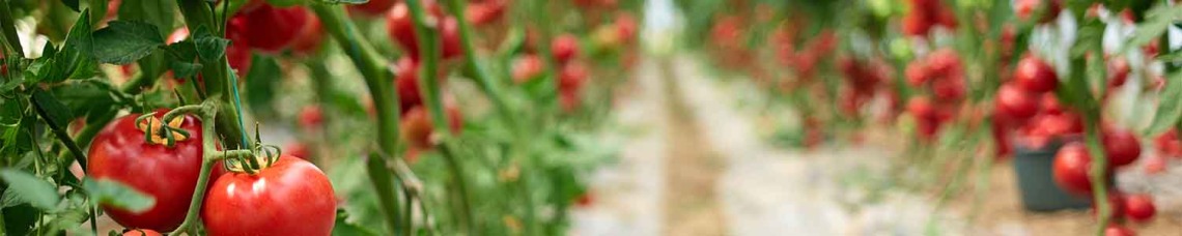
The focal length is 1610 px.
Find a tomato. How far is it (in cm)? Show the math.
Position in the image: (149, 170)
Opposite edges: (103, 127), (188, 207)
Size in the image = √((188 - 103)² + (207 - 127)²) = 117 px
Actual size ≈ 8.2 cm
Depth = focal length × actual size / size in the image = 1610 × 8.2 / 117 = 112.8 cm
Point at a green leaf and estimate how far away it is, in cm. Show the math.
Position in the image: (127, 41)
Opposite edges: (94, 49), (160, 34)
Size in the image = √((160 - 94)² + (49 - 34)²) = 68 px
Actual size ≈ 4.8 cm
Depth = focal length × actual size / size in the image = 1610 × 4.8 / 68 = 113.6 cm
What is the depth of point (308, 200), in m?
1.139
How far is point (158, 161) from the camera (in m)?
1.132
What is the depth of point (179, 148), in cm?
115.2
